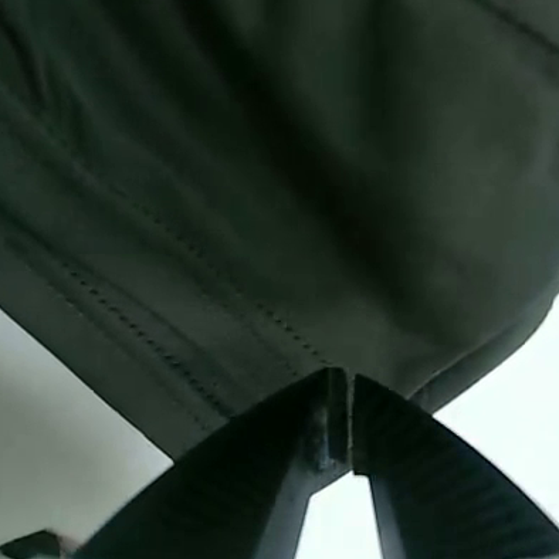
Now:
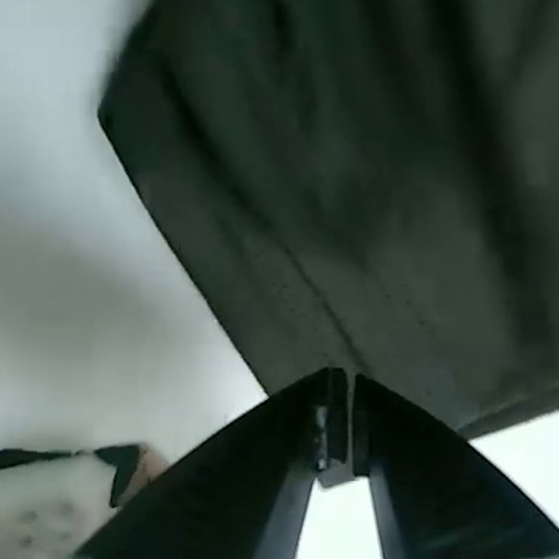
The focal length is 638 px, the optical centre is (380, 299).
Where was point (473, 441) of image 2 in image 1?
hidden
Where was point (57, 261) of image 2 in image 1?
out of view
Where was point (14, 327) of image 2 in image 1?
out of view
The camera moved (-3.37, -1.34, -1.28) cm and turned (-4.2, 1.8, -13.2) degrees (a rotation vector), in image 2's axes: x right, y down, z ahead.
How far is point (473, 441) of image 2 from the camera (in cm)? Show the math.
In image 1: hidden, so can't triangulate
Depth: about 17.0 cm
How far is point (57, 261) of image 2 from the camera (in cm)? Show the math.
In image 1: out of view, so can't triangulate
Depth: about 15.1 cm
